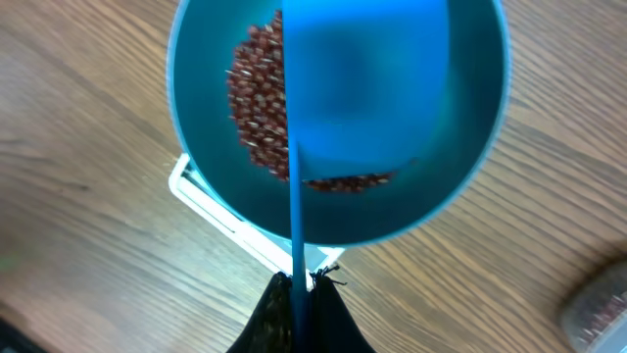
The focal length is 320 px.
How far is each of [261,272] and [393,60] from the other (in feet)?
0.73

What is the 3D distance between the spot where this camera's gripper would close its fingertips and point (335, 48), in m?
0.10

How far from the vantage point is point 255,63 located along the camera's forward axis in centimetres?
20.2

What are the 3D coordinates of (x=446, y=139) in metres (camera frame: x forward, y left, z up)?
(0.185, -0.079, 0.021)

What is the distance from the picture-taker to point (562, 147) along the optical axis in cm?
23.5

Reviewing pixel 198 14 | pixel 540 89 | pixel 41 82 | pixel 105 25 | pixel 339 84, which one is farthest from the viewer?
pixel 41 82

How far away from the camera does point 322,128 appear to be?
14.3 cm

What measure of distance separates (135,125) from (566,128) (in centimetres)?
35.2

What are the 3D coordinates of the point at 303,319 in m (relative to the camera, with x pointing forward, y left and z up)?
(0.069, 0.002, -0.031)

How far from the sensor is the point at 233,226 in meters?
0.27

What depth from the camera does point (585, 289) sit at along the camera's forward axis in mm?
243

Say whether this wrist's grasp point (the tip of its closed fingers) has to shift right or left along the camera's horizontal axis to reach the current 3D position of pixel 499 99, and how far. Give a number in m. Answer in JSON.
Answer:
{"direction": "right", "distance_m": 0.086}

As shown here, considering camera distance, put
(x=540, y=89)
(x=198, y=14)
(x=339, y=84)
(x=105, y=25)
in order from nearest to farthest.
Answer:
(x=339, y=84) → (x=198, y=14) → (x=540, y=89) → (x=105, y=25)

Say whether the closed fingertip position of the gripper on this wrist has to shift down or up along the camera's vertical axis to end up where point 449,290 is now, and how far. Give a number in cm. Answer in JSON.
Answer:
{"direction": "down", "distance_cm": 6.4}

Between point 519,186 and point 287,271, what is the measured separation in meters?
0.20

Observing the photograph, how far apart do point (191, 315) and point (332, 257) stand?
16.5 cm

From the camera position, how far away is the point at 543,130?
0.770 feet

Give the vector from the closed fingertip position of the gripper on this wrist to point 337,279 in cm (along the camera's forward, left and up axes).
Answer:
(18.9, -2.4, -5.9)

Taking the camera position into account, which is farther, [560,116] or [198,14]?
[560,116]

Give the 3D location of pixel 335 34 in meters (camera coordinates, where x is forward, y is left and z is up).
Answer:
(0.138, -0.011, 0.061)

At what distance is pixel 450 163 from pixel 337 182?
2.86 inches

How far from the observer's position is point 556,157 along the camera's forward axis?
0.24 meters

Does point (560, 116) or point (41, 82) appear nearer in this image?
point (560, 116)

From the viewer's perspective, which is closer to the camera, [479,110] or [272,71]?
[479,110]

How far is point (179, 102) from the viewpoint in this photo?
0.567 feet

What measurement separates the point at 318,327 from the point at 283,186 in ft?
0.50

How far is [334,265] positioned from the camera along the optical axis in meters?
0.28
